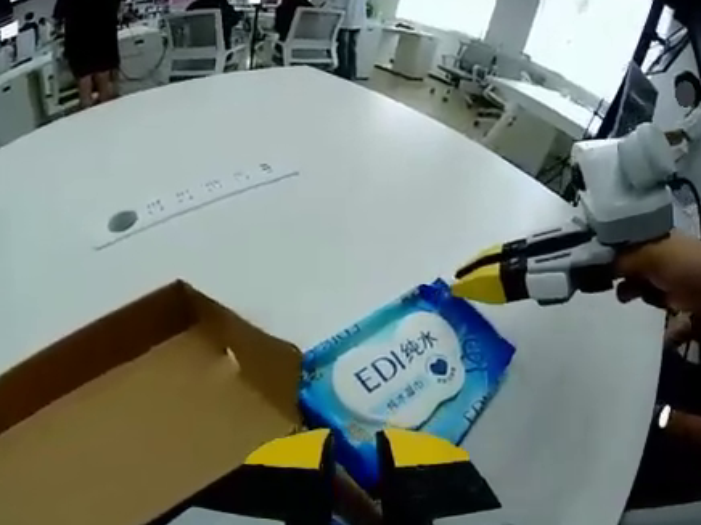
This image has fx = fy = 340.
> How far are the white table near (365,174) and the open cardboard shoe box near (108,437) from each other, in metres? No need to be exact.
about 0.45 m
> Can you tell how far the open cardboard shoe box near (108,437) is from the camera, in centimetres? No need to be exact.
about 14 cm
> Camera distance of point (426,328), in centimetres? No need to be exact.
about 27 cm
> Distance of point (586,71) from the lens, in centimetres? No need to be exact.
about 307 cm
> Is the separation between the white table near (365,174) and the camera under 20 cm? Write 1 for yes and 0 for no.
0
